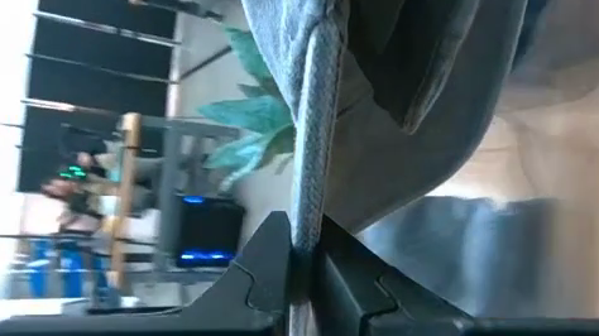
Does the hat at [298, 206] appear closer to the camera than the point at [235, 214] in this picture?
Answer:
yep
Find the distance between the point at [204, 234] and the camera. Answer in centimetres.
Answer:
282.5 cm
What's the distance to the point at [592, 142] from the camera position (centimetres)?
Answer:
33.8 cm
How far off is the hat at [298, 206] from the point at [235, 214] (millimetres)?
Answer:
2847 mm
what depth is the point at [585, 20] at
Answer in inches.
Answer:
13.8 in
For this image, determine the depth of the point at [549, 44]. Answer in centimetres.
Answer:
37.5 cm
